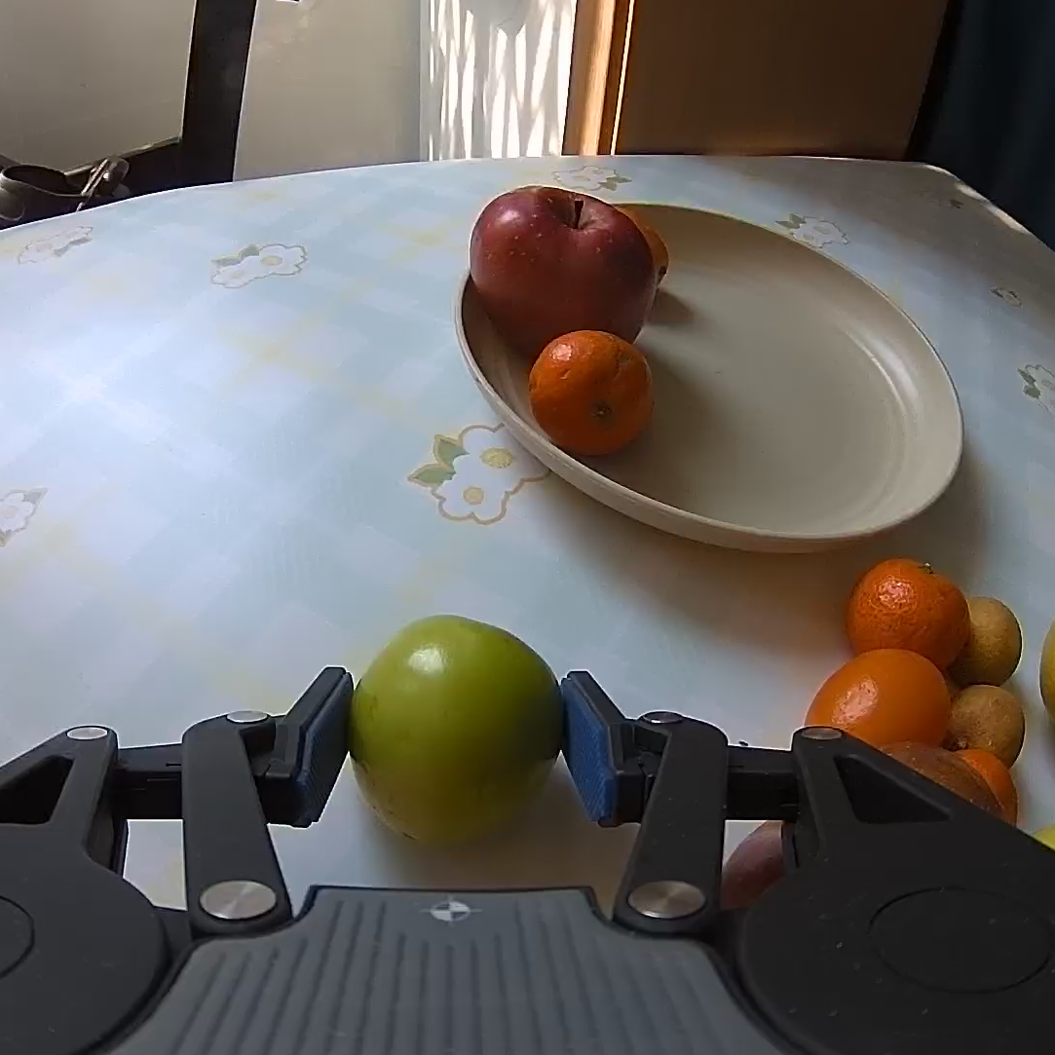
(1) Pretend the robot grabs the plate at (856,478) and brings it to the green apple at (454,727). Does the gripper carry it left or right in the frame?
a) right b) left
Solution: b
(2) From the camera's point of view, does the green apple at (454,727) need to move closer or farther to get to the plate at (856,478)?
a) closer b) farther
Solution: b
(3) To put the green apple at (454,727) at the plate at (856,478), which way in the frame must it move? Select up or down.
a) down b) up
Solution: b
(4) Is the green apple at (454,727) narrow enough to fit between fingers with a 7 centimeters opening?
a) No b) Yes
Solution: b
